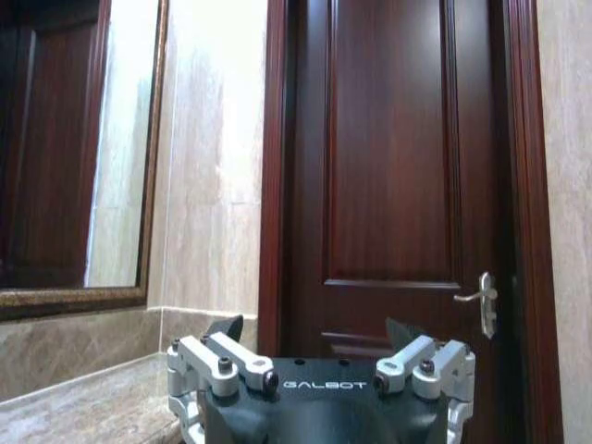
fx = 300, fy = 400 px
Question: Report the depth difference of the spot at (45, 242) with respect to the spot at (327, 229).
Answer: About 293mm.

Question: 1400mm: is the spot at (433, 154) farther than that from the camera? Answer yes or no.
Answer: No.

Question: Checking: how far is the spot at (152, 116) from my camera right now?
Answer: About 1052mm.

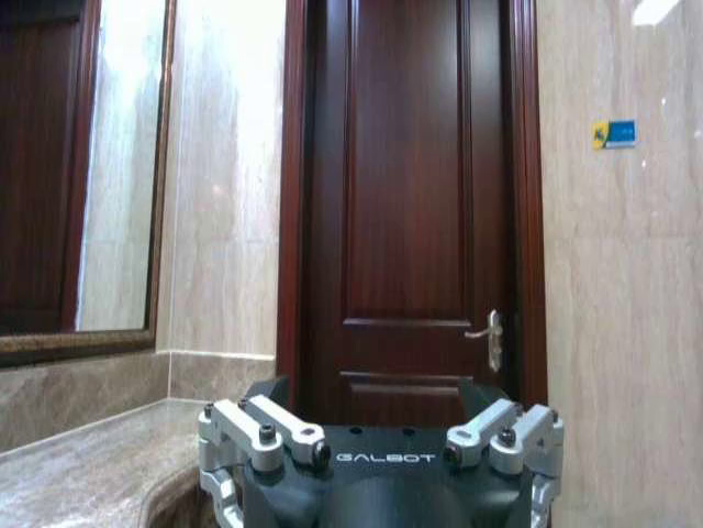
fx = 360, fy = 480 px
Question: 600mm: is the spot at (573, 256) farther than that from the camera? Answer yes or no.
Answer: Yes.

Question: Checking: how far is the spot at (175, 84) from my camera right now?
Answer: About 1299mm.

